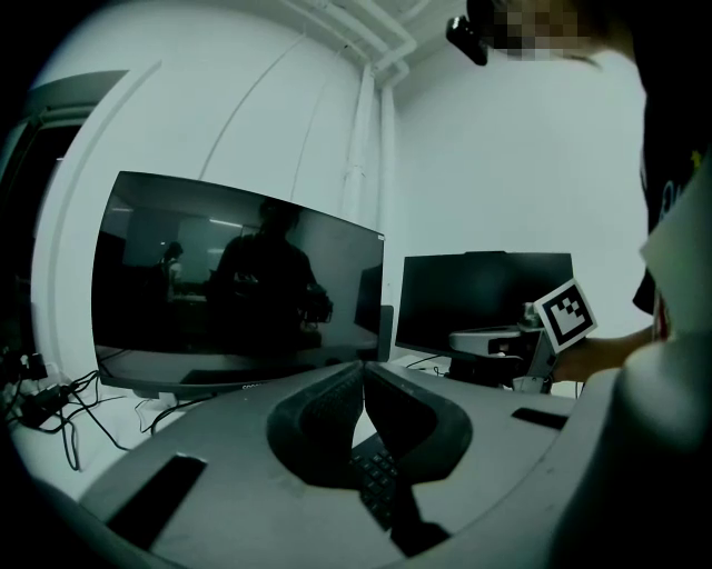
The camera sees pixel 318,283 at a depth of 34cm.
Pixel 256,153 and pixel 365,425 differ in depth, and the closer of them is pixel 365,425.
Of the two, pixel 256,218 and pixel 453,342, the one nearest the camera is pixel 453,342.
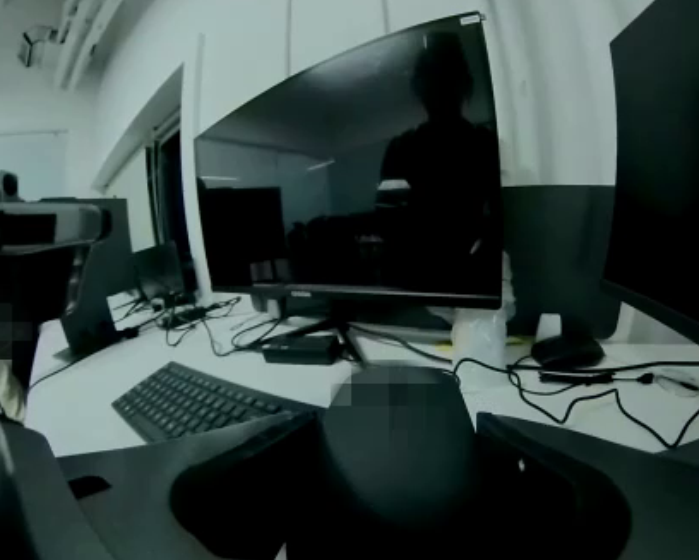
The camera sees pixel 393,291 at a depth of 34cm.
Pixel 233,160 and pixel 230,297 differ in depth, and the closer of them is pixel 233,160.
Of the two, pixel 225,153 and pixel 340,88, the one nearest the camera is pixel 340,88.
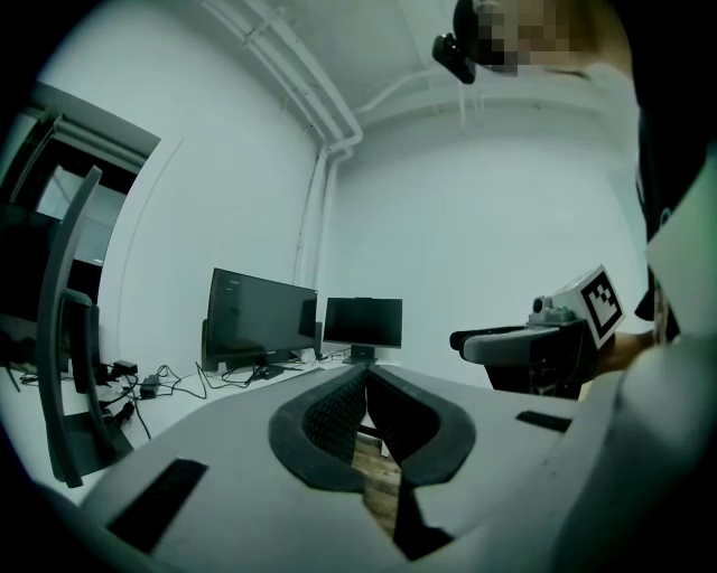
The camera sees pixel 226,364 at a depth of 62cm.
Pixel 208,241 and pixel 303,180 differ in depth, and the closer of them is pixel 208,241.
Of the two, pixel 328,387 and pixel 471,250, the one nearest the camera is pixel 328,387.
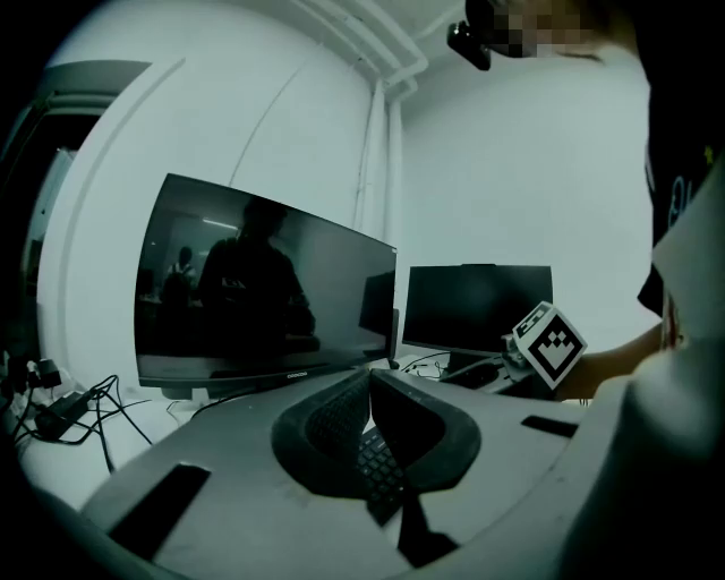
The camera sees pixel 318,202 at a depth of 62cm.
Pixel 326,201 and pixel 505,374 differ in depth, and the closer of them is pixel 505,374.
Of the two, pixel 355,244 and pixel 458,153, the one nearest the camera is pixel 355,244.
